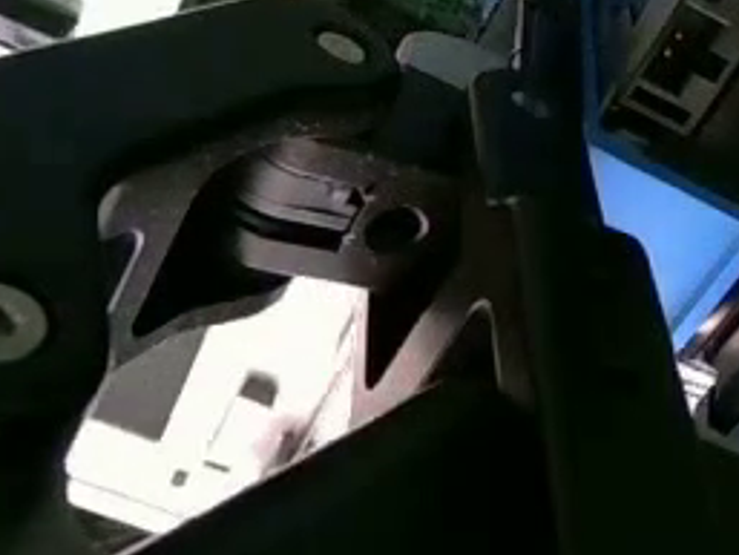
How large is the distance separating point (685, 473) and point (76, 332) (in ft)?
0.131

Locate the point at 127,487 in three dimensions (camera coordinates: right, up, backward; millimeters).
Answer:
(-126, -111, -659)

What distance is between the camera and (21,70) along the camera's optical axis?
3.52 inches

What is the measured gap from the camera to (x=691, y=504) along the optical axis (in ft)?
0.242

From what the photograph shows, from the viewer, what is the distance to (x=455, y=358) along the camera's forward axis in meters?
0.098

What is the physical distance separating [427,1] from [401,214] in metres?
0.353

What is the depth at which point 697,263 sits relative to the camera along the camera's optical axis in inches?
5.23

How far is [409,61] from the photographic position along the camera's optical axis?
0.119 meters

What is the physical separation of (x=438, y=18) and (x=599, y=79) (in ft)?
1.066

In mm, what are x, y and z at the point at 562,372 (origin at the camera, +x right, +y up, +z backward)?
(14, -7, -80)

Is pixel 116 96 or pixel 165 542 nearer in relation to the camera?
pixel 165 542

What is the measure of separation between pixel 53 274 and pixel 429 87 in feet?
0.174

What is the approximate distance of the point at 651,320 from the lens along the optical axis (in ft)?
0.291

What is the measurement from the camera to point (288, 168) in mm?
104

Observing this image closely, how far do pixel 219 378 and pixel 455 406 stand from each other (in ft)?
1.684

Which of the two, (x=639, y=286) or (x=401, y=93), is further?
(x=401, y=93)

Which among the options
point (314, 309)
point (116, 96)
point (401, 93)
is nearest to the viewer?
point (116, 96)

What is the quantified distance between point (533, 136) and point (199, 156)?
0.032m

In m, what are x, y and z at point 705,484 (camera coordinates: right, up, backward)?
(0.023, -0.014, -0.076)

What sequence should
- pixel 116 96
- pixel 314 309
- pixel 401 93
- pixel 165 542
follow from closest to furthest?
1. pixel 165 542
2. pixel 116 96
3. pixel 401 93
4. pixel 314 309

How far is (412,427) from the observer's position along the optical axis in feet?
0.267

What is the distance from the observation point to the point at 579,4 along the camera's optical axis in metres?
0.143

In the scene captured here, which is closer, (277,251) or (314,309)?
(277,251)
